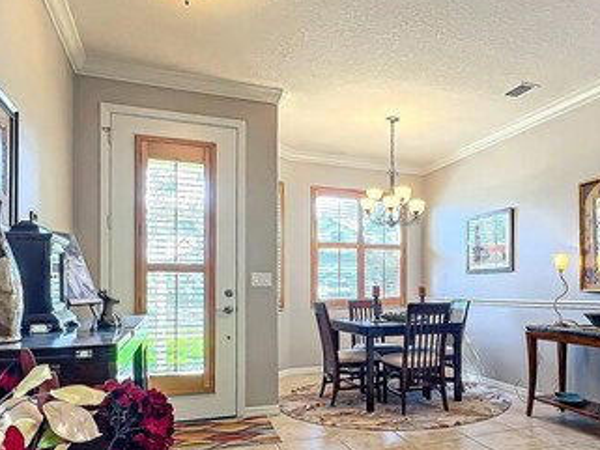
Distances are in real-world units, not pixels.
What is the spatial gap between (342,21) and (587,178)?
2.38 meters

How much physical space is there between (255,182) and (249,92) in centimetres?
74

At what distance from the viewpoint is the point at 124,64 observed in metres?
4.34

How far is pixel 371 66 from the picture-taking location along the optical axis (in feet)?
13.3

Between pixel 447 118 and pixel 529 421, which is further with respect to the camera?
pixel 447 118

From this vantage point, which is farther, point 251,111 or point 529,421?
point 251,111

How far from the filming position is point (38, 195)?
3.14 meters

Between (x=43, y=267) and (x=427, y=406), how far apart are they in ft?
11.7

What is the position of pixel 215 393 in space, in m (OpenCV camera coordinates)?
(-0.65, 1.38, 4.27)

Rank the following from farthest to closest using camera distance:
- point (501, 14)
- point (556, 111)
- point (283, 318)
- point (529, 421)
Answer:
point (283, 318) > point (556, 111) > point (529, 421) > point (501, 14)

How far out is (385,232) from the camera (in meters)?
6.91

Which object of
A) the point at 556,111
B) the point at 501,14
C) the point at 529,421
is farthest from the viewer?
the point at 556,111

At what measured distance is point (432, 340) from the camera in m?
4.37

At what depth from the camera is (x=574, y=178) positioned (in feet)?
13.9

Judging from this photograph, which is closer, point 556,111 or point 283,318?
point 556,111

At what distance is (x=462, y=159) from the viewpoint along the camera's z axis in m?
6.17

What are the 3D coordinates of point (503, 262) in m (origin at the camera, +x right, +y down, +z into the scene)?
(2.17, 0.39, 5.18)

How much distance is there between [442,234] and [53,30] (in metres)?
4.58

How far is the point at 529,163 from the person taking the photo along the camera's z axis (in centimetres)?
489

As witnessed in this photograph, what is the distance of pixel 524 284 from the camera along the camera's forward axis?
191 inches

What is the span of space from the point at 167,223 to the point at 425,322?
2238 mm

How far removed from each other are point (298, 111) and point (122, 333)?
381 centimetres

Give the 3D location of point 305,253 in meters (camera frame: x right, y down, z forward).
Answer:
(0.12, 0.37, 6.56)
